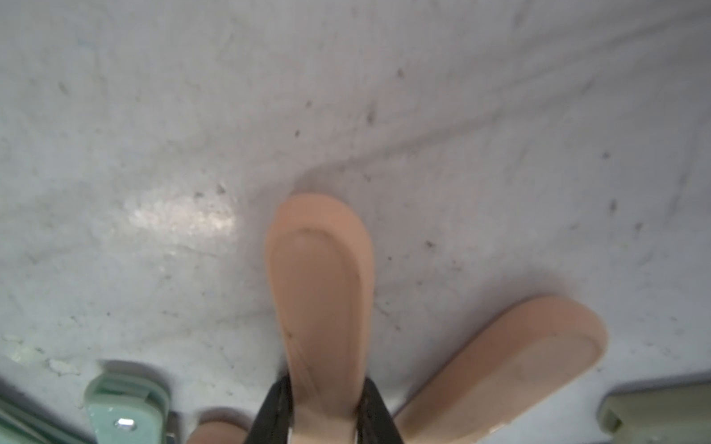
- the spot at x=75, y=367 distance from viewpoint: 8.2 cm
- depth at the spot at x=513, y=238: 7.3 cm
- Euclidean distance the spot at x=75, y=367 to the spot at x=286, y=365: 6.5 cm
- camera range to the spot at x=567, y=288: 8.1 cm
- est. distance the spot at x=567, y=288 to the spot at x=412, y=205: 4.7 cm
